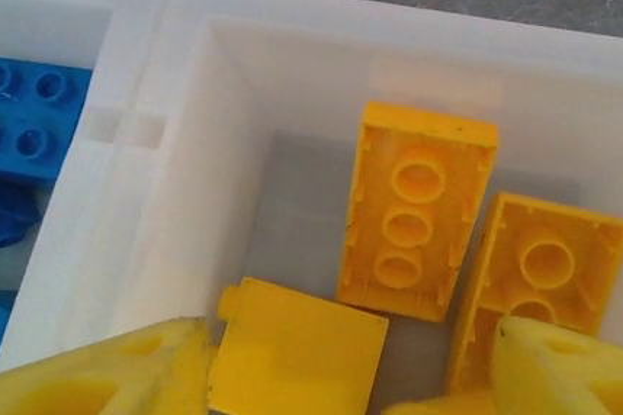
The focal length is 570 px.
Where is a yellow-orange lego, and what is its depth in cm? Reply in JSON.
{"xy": [424, 164], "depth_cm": 13.3}
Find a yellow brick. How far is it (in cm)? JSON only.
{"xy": [295, 364], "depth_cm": 13.7}
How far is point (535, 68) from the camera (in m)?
0.111
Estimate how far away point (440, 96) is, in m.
0.127
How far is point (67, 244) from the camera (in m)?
0.103
